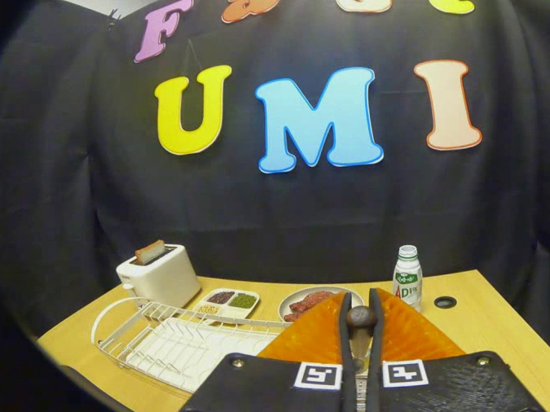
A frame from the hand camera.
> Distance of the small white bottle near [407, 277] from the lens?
44.2 cm.
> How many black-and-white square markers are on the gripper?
There are two black-and-white square markers on the gripper.
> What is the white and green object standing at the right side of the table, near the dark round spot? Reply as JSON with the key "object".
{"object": "bottle"}
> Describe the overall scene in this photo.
A light wooden table stands in front of a black curtain decorated with large colourful letters. On the table are a toaster with bread in it, a white wire dish rack and some plates of food, among other things. A gripper with orange and black parts reaches in from the bottom of the view.
